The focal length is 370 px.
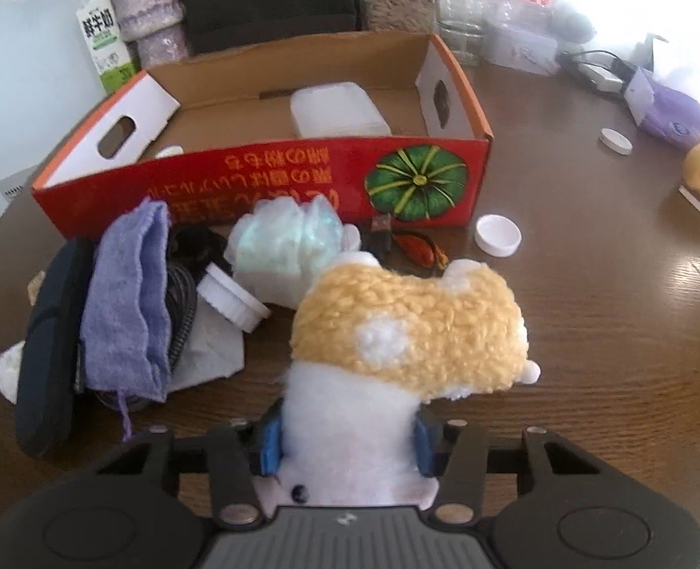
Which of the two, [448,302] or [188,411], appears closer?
[448,302]

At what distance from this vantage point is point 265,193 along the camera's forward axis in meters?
0.21

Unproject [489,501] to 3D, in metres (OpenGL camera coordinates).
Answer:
(0.064, -0.096, -0.135)

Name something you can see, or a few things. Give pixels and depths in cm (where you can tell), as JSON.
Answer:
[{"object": "black case", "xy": [49, 348], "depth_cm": 14.4}, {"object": "purple cloth", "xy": [125, 308], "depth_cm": 14.1}, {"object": "black cable", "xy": [184, 299]}, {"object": "white cap", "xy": [497, 235], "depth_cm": 22.0}, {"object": "white plastic tub", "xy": [337, 111], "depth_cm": 25.5}, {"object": "red cardboard box", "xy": [259, 180], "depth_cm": 20.5}]

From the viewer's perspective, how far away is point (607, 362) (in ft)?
0.57

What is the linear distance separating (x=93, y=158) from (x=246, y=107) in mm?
174

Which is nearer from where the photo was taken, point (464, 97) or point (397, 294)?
point (397, 294)

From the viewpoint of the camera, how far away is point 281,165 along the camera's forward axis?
19.5cm

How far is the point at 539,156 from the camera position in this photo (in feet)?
0.94

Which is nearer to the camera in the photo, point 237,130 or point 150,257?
point 150,257

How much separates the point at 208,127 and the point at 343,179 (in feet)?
0.75

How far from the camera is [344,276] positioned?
128 mm

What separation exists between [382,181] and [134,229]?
0.13 meters

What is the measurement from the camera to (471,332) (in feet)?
0.39

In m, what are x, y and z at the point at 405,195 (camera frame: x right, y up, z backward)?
(0.033, 0.053, -0.212)

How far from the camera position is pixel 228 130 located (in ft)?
1.09

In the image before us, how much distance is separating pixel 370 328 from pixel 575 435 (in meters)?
0.13

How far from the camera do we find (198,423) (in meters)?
0.17
